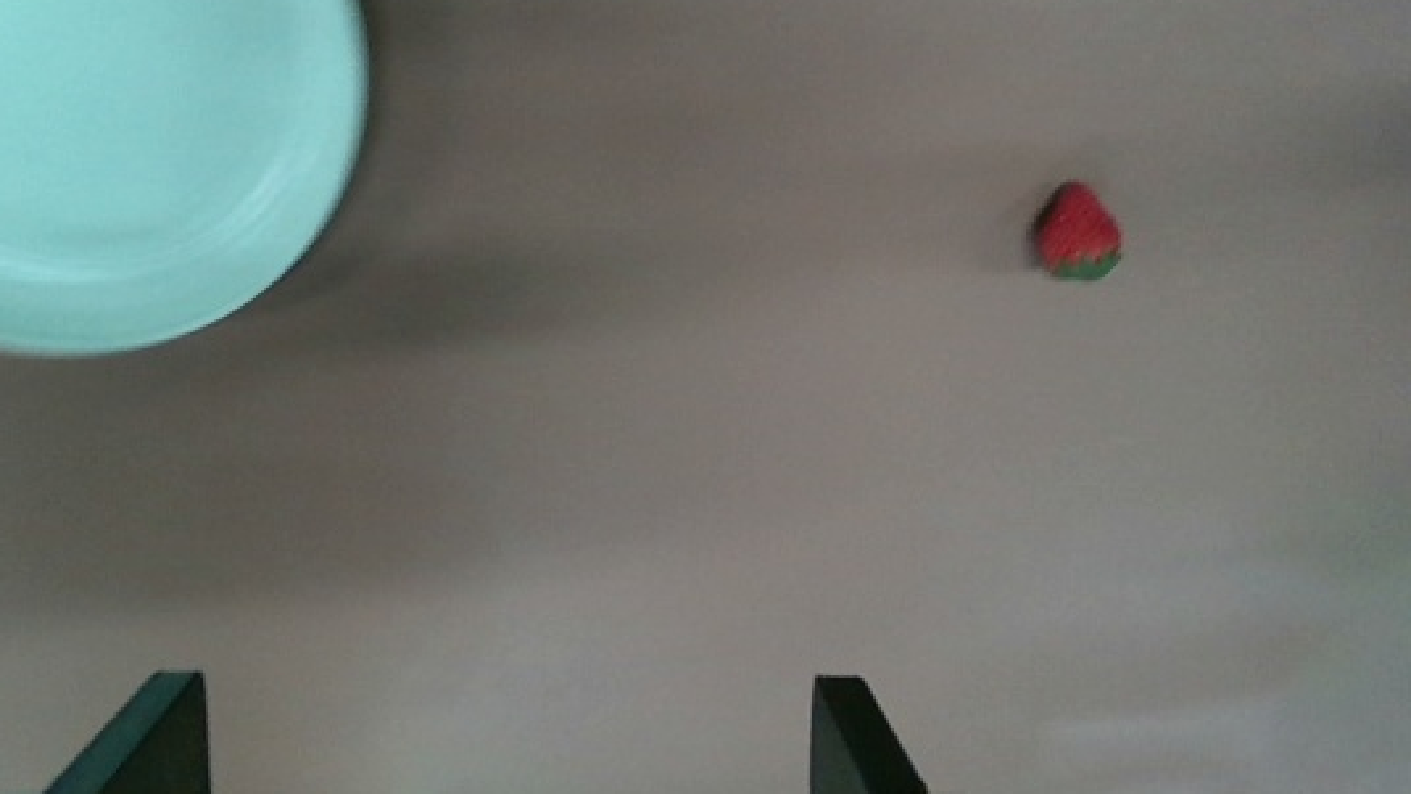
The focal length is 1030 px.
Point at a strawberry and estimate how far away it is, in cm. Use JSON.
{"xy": [1077, 233], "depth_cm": 40.4}
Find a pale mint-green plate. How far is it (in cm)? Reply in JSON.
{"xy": [46, 32], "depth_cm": 32.2}
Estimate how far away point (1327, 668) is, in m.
0.61
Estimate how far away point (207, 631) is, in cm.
45.1
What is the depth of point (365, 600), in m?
0.46
